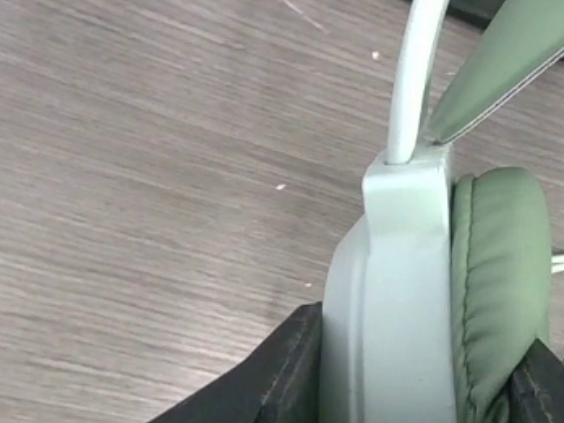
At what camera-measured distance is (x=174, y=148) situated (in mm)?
311

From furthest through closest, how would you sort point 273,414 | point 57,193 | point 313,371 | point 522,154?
point 522,154, point 57,193, point 313,371, point 273,414

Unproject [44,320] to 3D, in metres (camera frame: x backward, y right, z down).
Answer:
(-0.309, -0.095, 0.045)

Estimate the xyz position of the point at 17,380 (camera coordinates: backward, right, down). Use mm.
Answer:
(-309, -106, 70)

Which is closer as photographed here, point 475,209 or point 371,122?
point 475,209

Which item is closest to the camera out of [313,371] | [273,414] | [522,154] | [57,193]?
[273,414]

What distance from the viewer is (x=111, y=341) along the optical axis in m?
0.313

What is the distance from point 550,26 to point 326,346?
0.234 ft

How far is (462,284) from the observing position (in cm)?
11.4

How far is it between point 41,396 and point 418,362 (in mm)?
238

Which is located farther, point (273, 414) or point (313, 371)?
point (313, 371)

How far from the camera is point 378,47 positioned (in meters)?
0.318

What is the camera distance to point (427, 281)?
116mm

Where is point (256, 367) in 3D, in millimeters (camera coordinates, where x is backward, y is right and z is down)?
(-108, -3, 24)

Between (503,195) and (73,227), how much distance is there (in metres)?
0.222

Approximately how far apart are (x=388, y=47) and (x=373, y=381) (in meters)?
0.231

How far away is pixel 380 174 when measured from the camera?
0.416ft

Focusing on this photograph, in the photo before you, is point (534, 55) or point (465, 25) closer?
point (534, 55)

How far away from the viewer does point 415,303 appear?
11.5 centimetres

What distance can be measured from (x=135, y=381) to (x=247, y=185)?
97 mm

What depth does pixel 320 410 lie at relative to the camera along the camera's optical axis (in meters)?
0.120

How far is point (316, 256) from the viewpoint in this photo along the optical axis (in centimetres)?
32.0

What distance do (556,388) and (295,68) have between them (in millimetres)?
238
